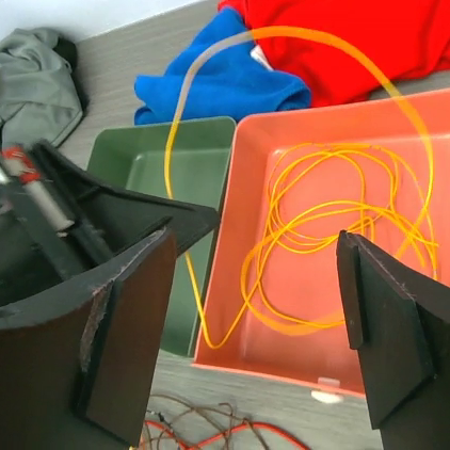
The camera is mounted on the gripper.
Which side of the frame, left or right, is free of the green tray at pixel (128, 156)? right
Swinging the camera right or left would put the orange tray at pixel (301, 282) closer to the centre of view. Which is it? right
